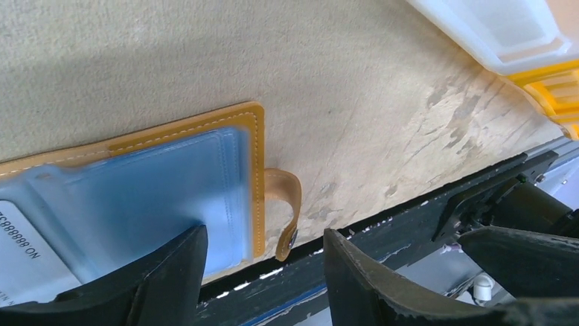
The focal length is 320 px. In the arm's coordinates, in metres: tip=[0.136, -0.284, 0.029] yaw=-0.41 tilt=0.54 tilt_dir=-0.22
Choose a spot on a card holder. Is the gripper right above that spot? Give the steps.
Card holder: at (110, 195)
Where the gripper would land: (247, 209)
Error right in the picture ≈ -0.053 m
Error up in the picture ≈ 0.038 m
Picture right, in the arm's axes = (cos(yaw), sin(yaw)) = (cos(-0.41), sin(-0.41)) = (0.917, -0.399)
Picture up, in the arm's axes = (-sin(yaw), cos(yaw)) = (0.399, 0.917)
Move = error right * picture right + error up * picture up = -0.053 * (0.917, -0.399) + 0.038 * (0.399, 0.917) = (-0.033, 0.056) m
Goal = tip + move = (0.136, -0.284) + (-0.033, 0.056) = (0.103, -0.228) m
Distance to move = sqrt((-0.033)^2 + 0.056^2) = 0.065 m
Lined up (within 0.02 m)? 0.065 >= 0.02, so no
